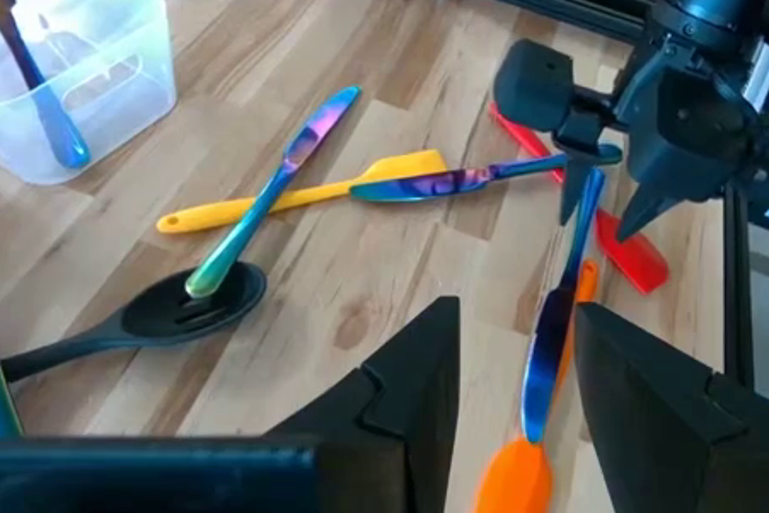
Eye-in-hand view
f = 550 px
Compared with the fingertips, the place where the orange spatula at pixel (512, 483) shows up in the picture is lower.
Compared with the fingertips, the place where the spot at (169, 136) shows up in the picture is higher.
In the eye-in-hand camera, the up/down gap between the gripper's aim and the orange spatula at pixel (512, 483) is 18 cm down.
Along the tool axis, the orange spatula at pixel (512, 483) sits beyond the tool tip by 15 cm.
